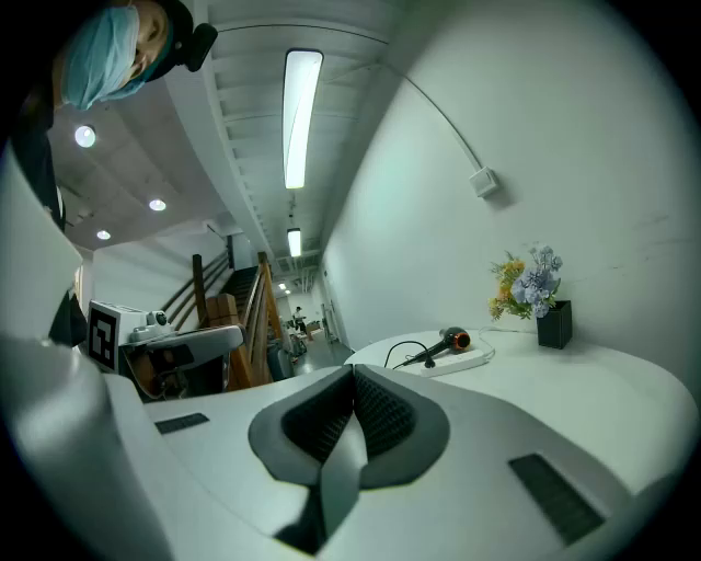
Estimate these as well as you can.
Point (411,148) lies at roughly 80 cm from the camera.
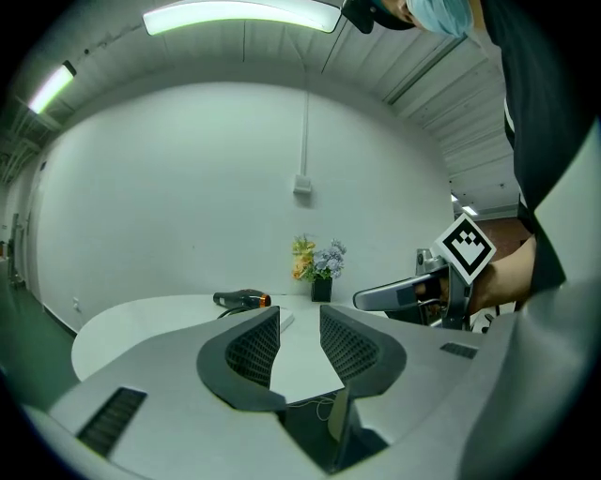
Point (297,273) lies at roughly 54 cm from the camera.
